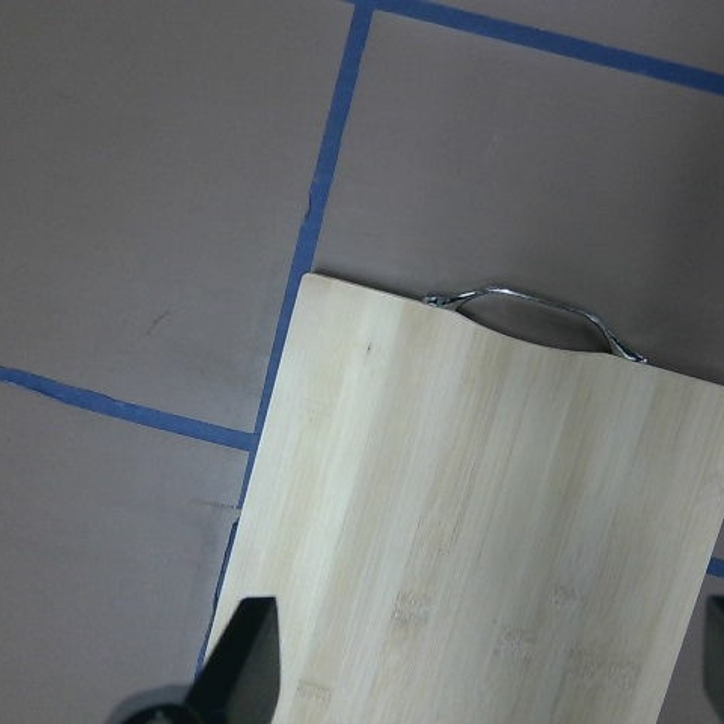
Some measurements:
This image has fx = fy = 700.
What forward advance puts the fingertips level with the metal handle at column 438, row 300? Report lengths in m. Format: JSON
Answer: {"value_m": 0.211}
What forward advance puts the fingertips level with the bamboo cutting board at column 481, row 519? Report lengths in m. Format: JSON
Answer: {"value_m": 0.197}
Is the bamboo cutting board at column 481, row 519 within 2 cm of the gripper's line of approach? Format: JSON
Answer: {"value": false}
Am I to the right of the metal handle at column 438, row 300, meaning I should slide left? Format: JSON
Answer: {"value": true}
